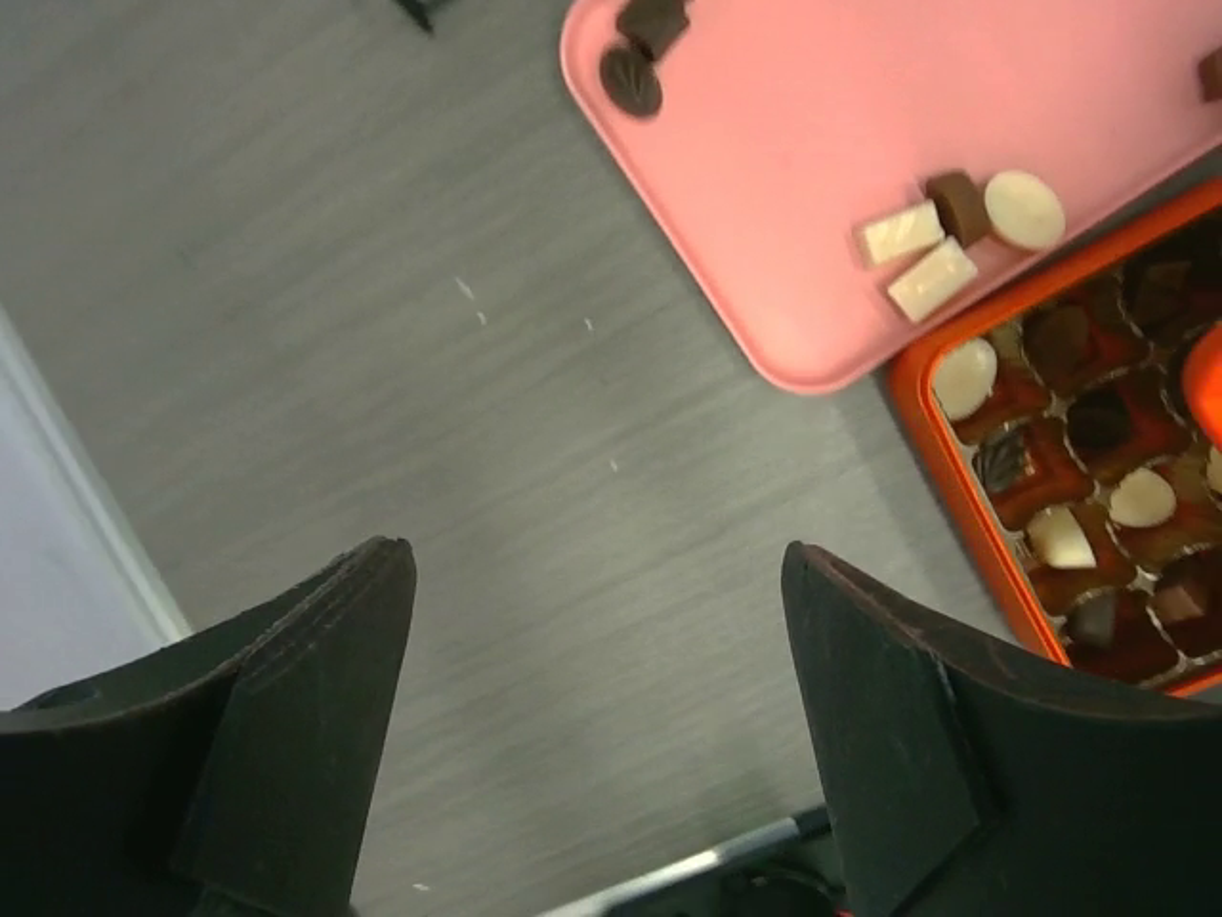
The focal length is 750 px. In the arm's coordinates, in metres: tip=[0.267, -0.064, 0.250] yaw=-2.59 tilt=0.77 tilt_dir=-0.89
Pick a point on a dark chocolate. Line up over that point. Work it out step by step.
Dark chocolate: at (631, 81)
Going straight down, the gripper lands at: (655, 445)
Error right in the picture ≈ -0.012 m
Error up in the picture ≈ 0.171 m
Picture right, in the arm's axes = (cos(yaw), sin(yaw)) = (cos(-2.59), sin(-2.59)) = (-0.852, -0.524)
Picture up, in the arm's axes = (-sin(yaw), cos(yaw)) = (0.524, -0.852)
Move = error right × picture right + error up × picture up = -0.012 × (-0.852, -0.524) + 0.171 × (0.524, -0.852) = (0.100, -0.139) m
Goal = tip + move = (0.267, -0.064) + (0.100, -0.139) = (0.367, -0.203) m
Length of the move = √(0.100² + (-0.139)²) = 0.171 m
Lined up already (within 0.02 m)? 0.171 ≥ 0.02, so no
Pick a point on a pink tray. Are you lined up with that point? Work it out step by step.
Pink tray: at (804, 123)
Going straight down, the gripper lands at: (655, 445)
Error right in the picture ≈ 0.068 m
Error up in the picture ≈ 0.153 m
Picture right, in the arm's axes = (cos(yaw), sin(yaw)) = (cos(-2.59), sin(-2.59)) = (-0.852, -0.524)
Picture up, in the arm's axes = (-sin(yaw), cos(yaw)) = (0.524, -0.852)
Move = error right × picture right + error up × picture up = 0.068 × (-0.852, -0.524) + 0.153 × (0.524, -0.852) = (0.022, -0.166) m
Goal = tip + move = (0.267, -0.064) + (0.022, -0.166) = (0.289, -0.230) m
Length of the move = √(0.022² + (-0.166)²) = 0.167 m
Lined up (within 0.02 m)? 0.167 ≥ 0.02, so no
